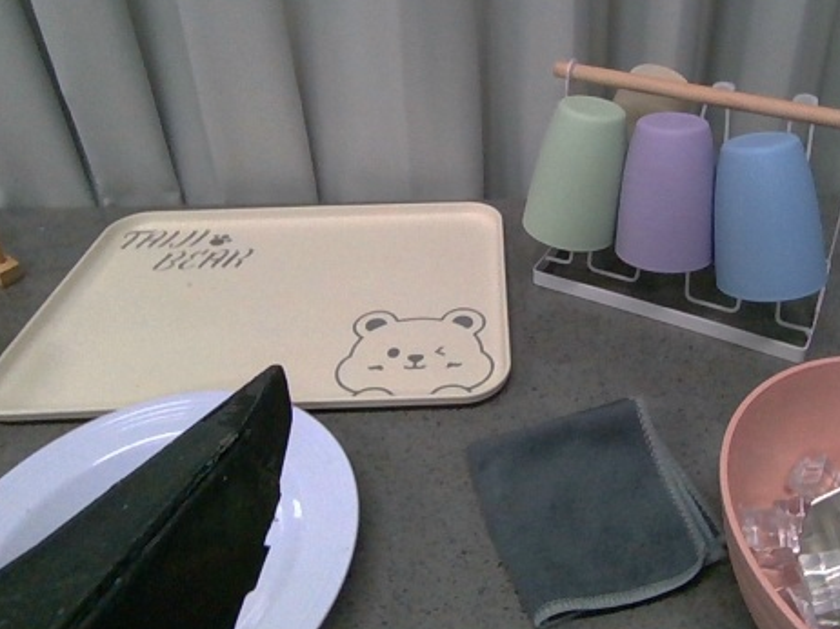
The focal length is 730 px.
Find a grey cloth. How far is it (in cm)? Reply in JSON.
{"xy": [590, 506], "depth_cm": 42.5}
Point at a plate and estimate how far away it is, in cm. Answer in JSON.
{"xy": [322, 522], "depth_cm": 39.3}
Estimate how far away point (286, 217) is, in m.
0.729
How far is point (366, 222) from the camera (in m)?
0.724
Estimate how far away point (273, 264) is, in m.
0.660
